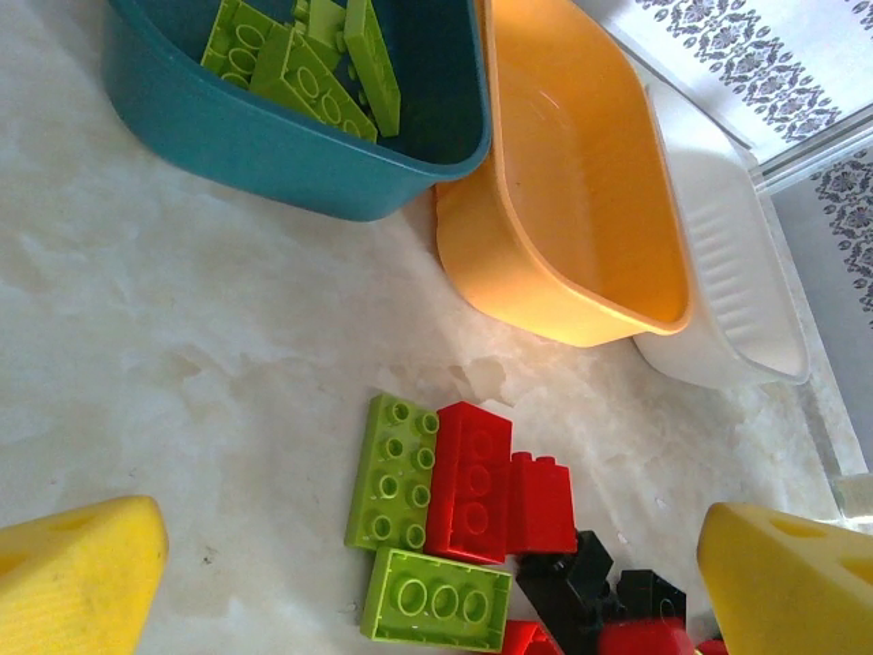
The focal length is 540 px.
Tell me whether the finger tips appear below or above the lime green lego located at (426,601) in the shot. above
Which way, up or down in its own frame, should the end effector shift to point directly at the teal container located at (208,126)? up
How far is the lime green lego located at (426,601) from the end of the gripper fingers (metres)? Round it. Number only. 0.13
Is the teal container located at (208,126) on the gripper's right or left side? left
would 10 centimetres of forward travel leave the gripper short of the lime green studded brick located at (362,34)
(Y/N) Y
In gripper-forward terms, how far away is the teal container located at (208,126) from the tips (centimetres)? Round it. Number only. 13
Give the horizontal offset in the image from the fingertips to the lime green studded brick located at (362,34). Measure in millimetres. left: 32
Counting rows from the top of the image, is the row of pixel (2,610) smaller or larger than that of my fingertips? larger
